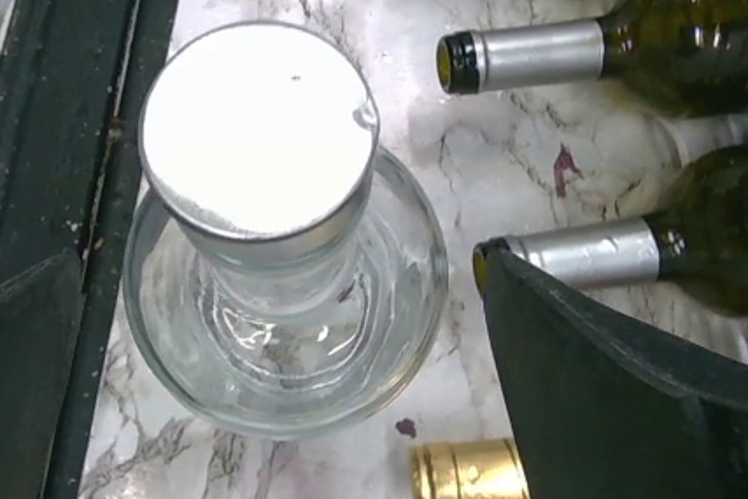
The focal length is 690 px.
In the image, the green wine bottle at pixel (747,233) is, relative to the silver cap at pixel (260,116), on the right.
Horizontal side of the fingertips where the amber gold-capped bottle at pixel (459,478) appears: right
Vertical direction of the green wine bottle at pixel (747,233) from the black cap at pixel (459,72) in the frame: down
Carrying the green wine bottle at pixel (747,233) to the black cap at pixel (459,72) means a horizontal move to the left in the frame.
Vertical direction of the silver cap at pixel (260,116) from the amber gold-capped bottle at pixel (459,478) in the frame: up
